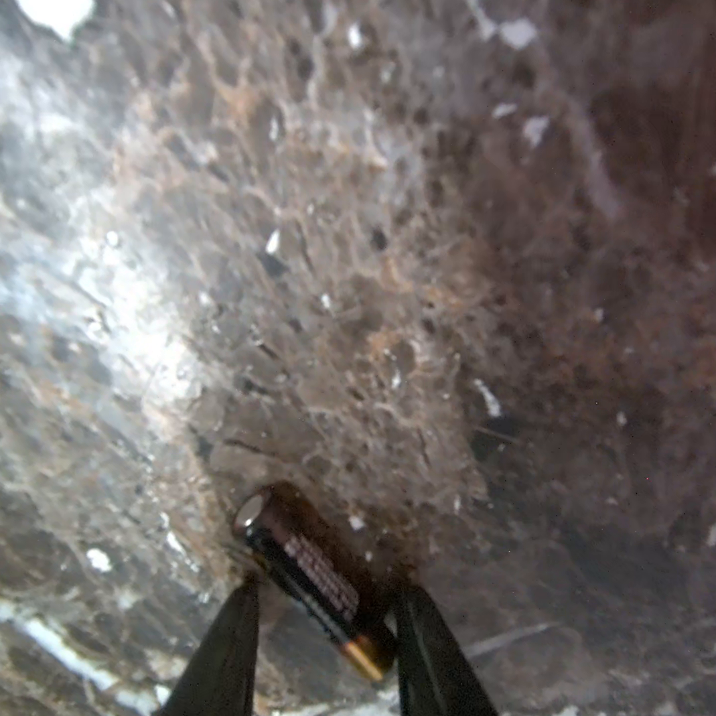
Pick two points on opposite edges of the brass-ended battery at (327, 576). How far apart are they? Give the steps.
Real span ≈ 1.3 cm
Edges: (299, 602), (353, 555)
Apparent span = √((353 - 299)² + (602 - 555)²) = 72 px
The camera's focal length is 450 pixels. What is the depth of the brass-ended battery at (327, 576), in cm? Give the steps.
Distance = focal length · real span / apparent span = 450 · 1.3 / 72 = 8.1 cm
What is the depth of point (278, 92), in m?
0.064
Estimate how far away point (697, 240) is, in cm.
7.2
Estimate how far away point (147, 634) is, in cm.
9.9
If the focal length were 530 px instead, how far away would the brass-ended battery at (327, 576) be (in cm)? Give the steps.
Distance = focal length · real span / apparent span = 530 · 1.3 / 72 = 9.6 cm
